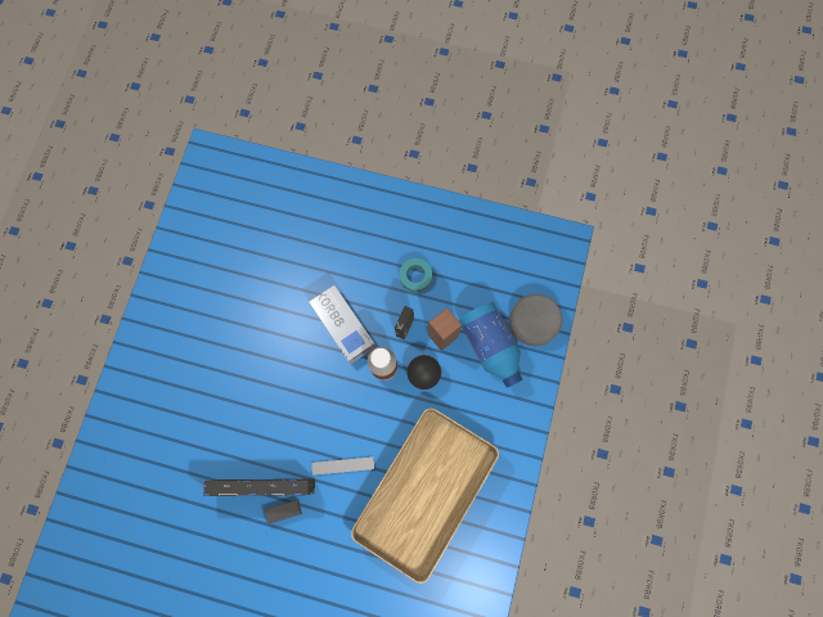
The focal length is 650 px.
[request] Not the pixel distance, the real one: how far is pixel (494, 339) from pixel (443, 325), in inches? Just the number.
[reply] 3.7
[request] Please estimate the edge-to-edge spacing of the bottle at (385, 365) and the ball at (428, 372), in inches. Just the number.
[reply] 0.7
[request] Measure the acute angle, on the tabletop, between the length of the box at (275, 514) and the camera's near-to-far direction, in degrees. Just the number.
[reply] 77
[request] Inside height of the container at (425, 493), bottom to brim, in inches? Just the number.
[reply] 2.0
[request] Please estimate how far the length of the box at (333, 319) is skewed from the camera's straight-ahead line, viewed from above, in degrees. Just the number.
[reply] 31
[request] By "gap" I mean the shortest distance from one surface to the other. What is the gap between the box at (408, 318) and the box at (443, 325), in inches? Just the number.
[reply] 1.3
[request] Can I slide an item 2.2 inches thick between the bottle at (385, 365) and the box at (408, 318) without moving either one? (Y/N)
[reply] N
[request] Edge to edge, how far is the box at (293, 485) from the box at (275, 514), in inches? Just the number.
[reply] 0.4
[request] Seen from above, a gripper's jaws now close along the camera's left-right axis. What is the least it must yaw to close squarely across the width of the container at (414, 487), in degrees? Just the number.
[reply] 35
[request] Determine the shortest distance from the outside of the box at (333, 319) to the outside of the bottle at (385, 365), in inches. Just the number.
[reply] 0.5
